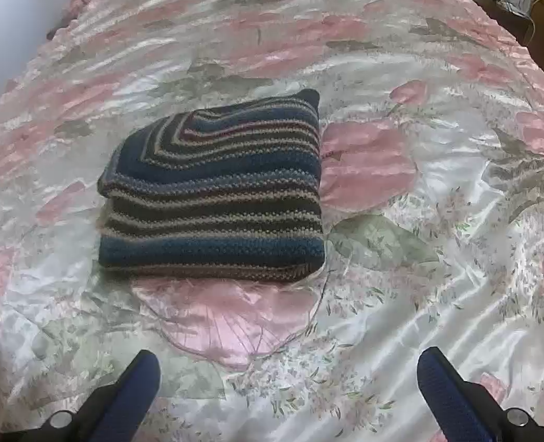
What's the distance to pixel (156, 92) from the camera position (cm)?
59.8
depth check: pixel (54, 115) vs pixel (459, 117), which is farther
pixel (54, 115)
What's the range from the camera to pixel (28, 234) (cm)?
39.9
Which is farther out, pixel (425, 94) or pixel (455, 211)?
pixel (425, 94)
Estimate the distance from the camera to pixel (502, 130). Give it in cm.
41.3
How far is pixel (459, 117) away from pixel (28, 234) (cm)?
70.2
